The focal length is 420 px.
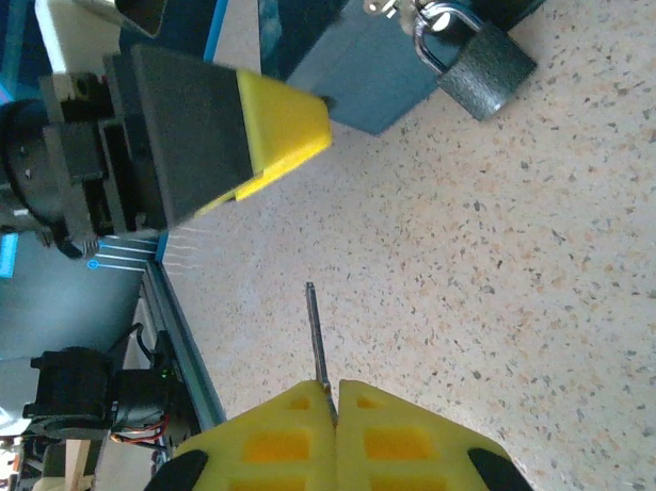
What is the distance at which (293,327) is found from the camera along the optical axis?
30.5 cm

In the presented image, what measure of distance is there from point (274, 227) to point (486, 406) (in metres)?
0.230

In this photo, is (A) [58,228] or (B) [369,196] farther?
(B) [369,196]

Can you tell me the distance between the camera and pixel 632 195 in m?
0.139

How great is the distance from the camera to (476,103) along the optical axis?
0.174 m

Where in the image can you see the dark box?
[363,79]

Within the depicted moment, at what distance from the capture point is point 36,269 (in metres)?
0.677

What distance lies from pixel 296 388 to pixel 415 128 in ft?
0.594

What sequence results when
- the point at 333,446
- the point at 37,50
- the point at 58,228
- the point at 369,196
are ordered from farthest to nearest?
the point at 37,50 → the point at 369,196 → the point at 58,228 → the point at 333,446

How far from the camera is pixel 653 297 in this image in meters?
0.129

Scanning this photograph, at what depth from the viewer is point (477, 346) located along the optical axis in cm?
17.8

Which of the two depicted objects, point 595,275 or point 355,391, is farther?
point 595,275

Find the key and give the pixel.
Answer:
(317, 343)

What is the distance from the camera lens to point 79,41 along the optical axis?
161 millimetres

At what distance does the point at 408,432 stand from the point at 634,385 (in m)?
0.104

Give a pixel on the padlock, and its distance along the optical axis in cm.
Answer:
[484, 66], 16.4 cm

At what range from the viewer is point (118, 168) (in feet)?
0.481

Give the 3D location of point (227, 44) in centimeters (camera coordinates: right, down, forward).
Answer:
(-13.2, -26.5, 54.9)

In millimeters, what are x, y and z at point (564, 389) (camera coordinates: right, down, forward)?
(85, 51, 147)

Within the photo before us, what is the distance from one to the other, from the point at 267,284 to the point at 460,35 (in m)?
0.239
